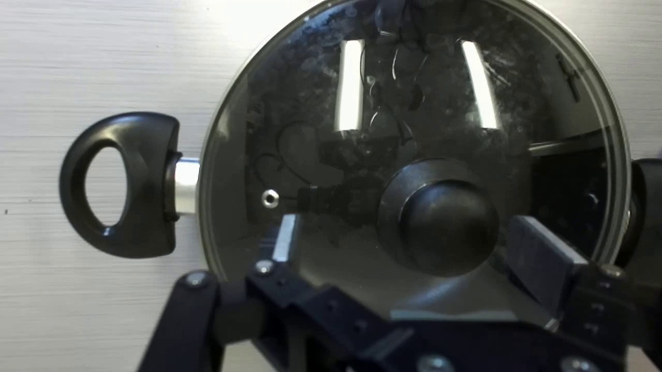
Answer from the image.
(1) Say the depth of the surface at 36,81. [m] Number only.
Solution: 0.303
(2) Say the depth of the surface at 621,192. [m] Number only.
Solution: 0.212
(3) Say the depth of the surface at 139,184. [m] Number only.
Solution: 0.214
